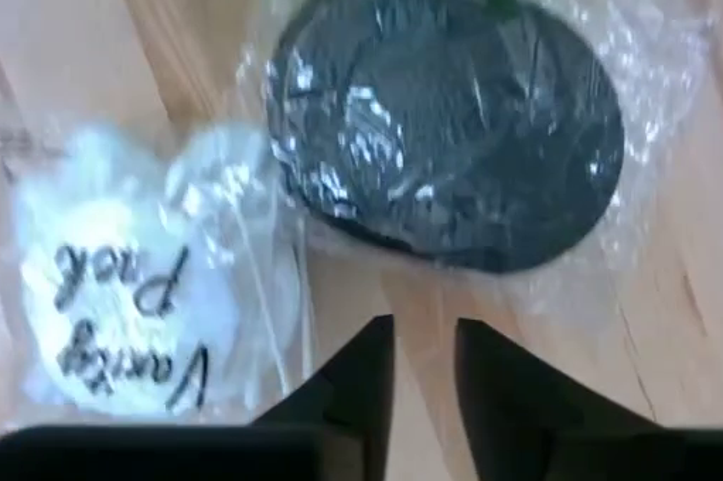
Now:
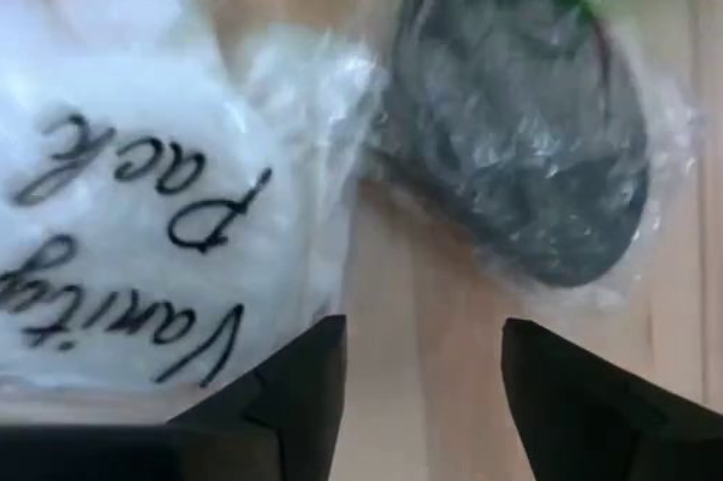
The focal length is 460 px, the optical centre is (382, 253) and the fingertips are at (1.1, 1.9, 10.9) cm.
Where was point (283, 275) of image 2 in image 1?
[228, 321]
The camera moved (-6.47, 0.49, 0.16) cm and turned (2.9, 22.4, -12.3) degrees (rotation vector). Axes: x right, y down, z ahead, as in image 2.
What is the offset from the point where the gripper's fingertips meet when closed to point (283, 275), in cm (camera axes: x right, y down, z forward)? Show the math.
Match in image 1: (228, 321)
Lens distortion: small
Corrected for the turn = (228, 321) rotated by (-2.9, -22.4, 12.3) degrees = (-36, 299)
Parallax in x = -36 - 283 = -319 px
Pixels from centre = -36 - 382 = -418 px
Depth = (focal length · move right - pixels from centre · move ahead) / parallax = (460 · (-6.47) - (-418) · 0.16) / (-319) = (-2976.2 - (-66.88)) / (-319) = -2909.32 / (-319) = 9.1 cm
Right of the camera = (x - centre x) · depth / focal length = (283 - 382) · 9.1 / 460 = -2.0 cm
Down from the camera = (y - centre y) · depth / focal length = (275 - 253) · 9.1 / 460 = 0.4 cm
From the fingertips = (right, down, depth) - fingertips = (-2.0, 0.4, 9.1) - (1.1, 1.9, 10.9) = (-3.1, -1.5, -1.8) cm
Would closing now pinch that exact spot? no
